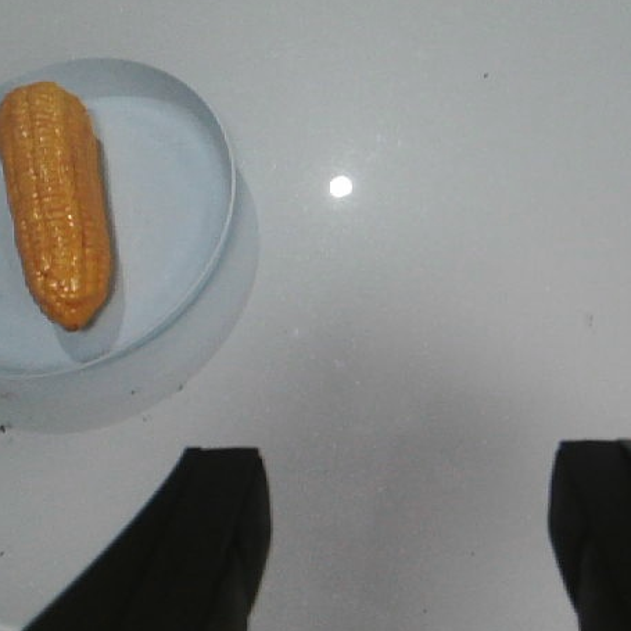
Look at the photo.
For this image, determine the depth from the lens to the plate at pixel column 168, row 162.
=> 38.0 centimetres
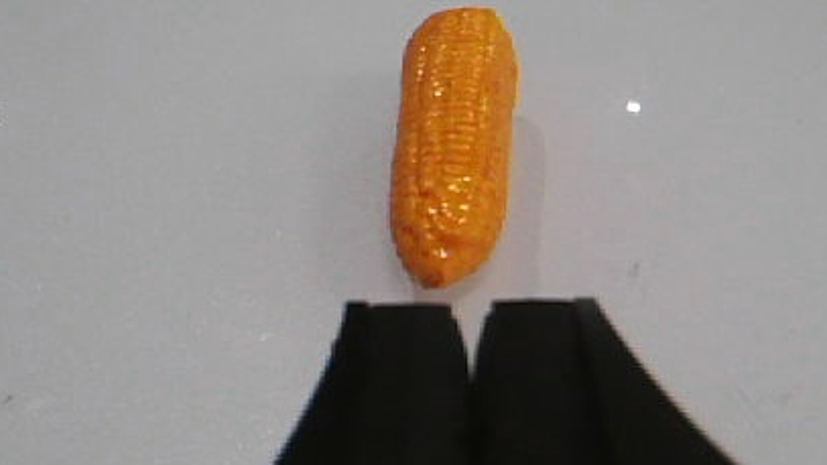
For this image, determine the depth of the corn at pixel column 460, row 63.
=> 36.0 centimetres
